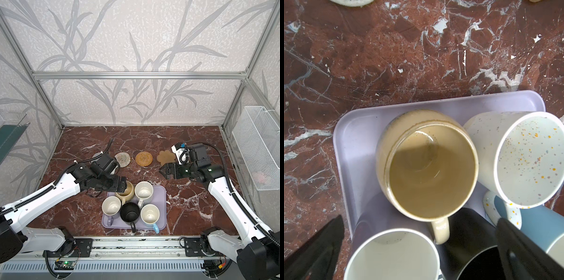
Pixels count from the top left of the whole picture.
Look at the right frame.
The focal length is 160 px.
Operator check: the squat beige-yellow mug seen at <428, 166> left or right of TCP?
Right.
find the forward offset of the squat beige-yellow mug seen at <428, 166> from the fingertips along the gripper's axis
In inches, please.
4.3 inches.
